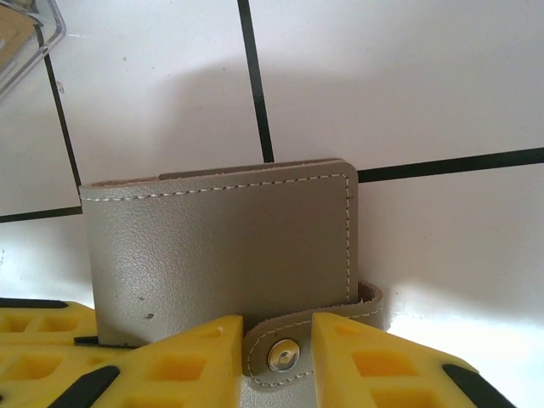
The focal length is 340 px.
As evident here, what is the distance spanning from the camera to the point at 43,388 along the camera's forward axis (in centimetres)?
7.5

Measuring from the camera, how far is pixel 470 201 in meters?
0.09

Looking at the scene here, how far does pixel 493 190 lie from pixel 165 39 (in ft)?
0.39

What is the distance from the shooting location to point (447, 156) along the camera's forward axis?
93 mm

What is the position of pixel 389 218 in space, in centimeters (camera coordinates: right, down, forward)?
(3.6, 0.3, 10.3)

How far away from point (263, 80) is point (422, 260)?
0.08 meters

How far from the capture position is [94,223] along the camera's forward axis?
88 mm

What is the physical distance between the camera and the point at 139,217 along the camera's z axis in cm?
8.5

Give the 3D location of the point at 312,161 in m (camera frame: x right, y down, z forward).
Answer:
(0.013, -0.014, 0.106)

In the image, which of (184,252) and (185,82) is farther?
(185,82)

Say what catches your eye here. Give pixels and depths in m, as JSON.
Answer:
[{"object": "snap", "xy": [285, 355], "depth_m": 0.091}]

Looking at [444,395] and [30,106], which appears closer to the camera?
[444,395]

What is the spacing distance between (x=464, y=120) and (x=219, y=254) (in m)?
0.07

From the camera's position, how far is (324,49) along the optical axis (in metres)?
0.10

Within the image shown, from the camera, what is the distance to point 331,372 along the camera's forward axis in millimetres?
66

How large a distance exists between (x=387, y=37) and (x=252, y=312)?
8.5cm

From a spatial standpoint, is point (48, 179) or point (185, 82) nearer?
point (185, 82)

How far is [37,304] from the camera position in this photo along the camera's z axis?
11.1 centimetres
